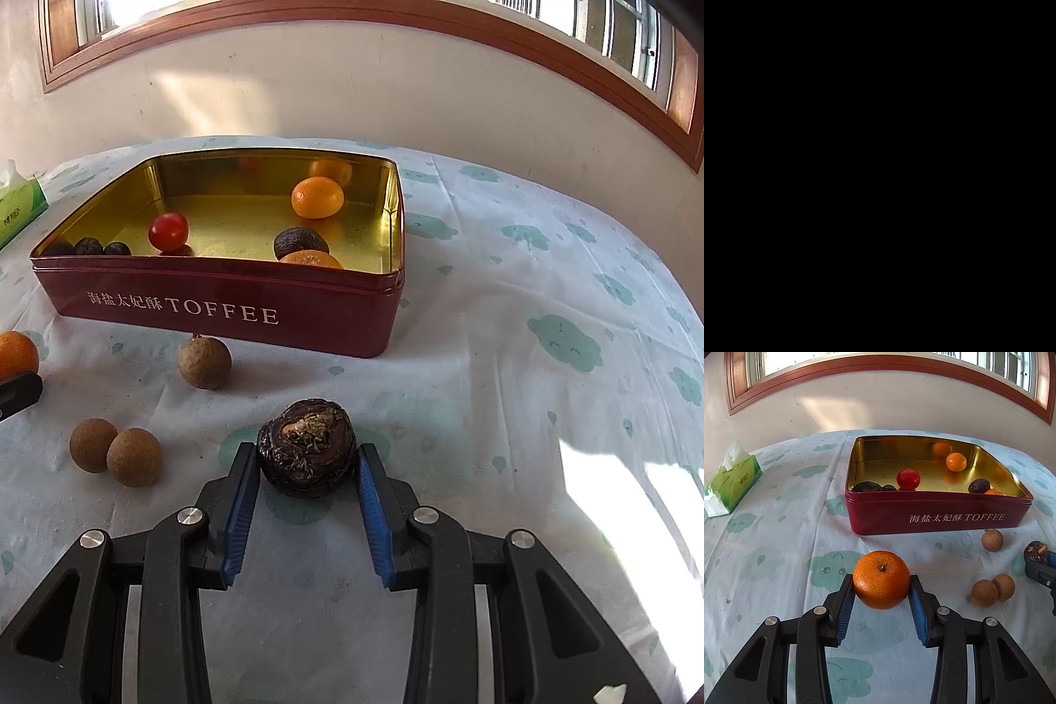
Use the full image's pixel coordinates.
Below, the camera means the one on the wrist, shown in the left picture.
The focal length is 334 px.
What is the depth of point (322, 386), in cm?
15.6
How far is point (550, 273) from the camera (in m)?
0.223
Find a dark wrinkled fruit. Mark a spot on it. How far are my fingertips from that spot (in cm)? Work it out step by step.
Where the fingertips would meet: at (309, 459), depth ≈ 12.9 cm
Dark wrinkled fruit: at (306, 446), depth ≈ 10.9 cm
Forward = object depth − fingertip depth = 10.9 − 12.9 = -2.0 cm
Right of the fingertips ≈ -0.1 cm
Down from the fingertips ≈ -1.0 cm
Distance = √(forward² + right² + down²) = √((-2.0)² + (-0.1)² + (-1.0)²) = 2.2 cm
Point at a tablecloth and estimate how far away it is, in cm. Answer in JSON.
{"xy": [497, 407], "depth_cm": 14.8}
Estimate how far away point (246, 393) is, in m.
0.154
